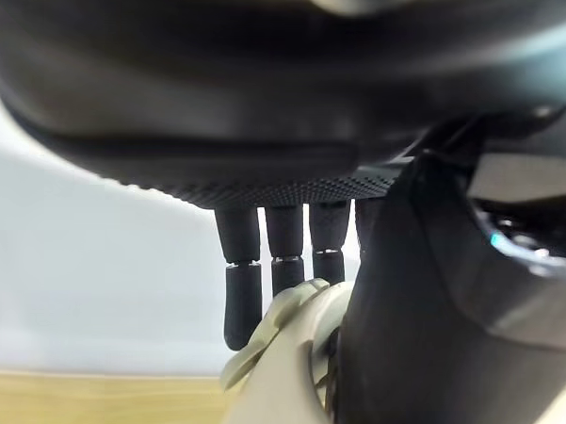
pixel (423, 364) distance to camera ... 61 mm.
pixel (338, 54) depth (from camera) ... 48 mm.
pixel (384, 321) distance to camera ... 66 mm.
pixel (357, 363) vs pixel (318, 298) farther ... Pixel (318, 298).
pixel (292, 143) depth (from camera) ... 64 mm.
